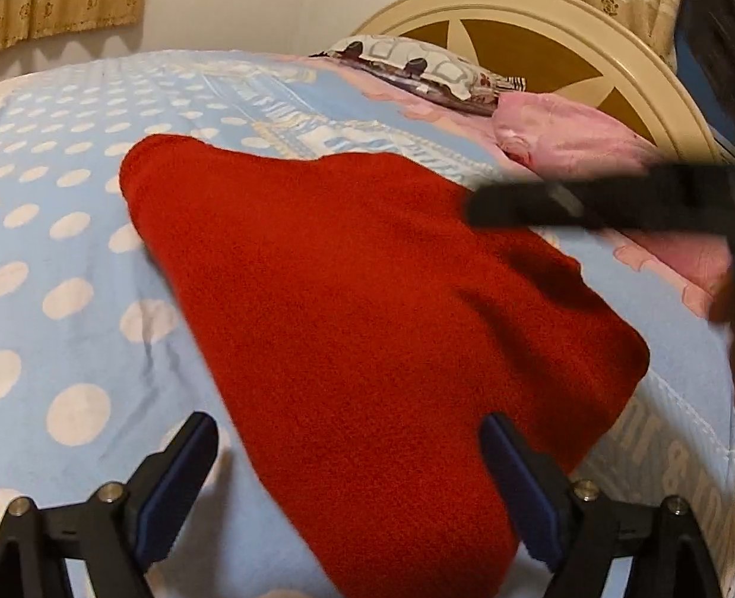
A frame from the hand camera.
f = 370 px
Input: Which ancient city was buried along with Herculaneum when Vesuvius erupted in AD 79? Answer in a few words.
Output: Pompeii
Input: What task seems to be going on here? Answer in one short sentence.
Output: A red cloth item seems to be being handled on a bed, perhaps to fold or straighten it.
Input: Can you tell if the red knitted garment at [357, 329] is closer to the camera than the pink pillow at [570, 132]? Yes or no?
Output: Yes.
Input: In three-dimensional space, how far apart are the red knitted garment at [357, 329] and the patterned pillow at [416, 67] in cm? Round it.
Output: 98
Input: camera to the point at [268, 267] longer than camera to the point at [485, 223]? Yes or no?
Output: Yes.
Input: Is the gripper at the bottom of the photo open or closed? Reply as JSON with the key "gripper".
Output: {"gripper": "open"}
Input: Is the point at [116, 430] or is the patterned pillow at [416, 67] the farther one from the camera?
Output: patterned pillow at [416, 67]
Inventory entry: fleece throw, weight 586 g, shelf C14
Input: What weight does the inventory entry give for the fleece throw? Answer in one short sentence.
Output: The entry gives a weight of 586 g.
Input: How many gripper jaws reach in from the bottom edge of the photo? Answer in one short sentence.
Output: There are two gripper jaws at the bottom edge.
